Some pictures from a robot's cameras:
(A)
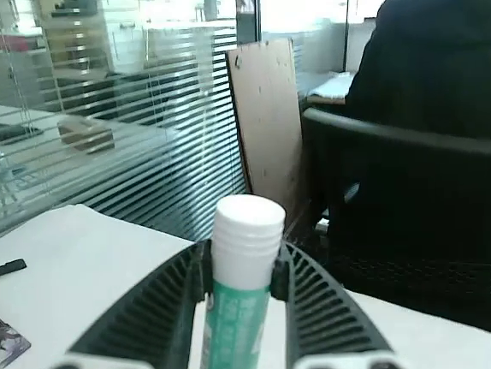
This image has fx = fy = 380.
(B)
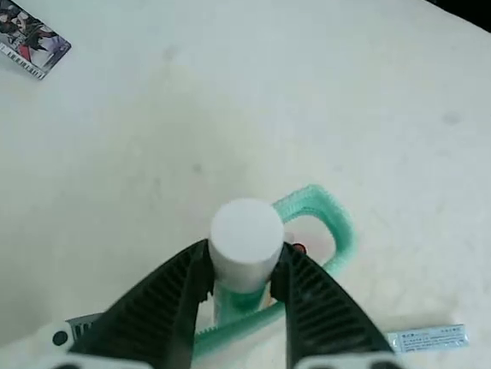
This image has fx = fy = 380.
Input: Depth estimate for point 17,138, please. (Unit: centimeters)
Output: 39.4
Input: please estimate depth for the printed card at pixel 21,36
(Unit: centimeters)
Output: 40.5
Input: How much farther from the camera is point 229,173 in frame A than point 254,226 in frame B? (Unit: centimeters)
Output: 123.5
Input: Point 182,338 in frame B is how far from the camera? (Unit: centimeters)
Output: 9.6
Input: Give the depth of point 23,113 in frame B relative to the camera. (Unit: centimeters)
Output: 40.2
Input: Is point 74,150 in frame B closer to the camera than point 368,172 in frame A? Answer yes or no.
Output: yes
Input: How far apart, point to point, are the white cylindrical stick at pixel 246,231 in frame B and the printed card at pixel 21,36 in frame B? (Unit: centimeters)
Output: 40.4
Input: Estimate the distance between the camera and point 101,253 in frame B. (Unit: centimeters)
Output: 35.1
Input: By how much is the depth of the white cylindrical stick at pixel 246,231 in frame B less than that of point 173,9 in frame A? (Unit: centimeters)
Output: 90.5
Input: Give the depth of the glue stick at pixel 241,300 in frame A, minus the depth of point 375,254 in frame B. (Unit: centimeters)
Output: -21.0
